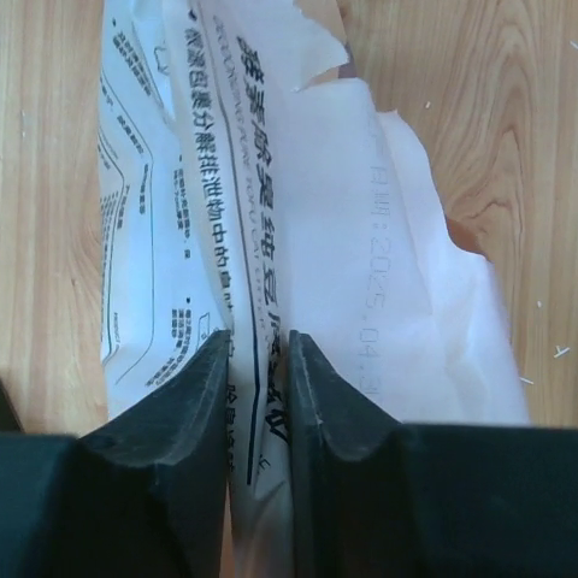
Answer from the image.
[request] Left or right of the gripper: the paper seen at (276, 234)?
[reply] right
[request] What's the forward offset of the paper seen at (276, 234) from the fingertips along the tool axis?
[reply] roughly 2.5 cm
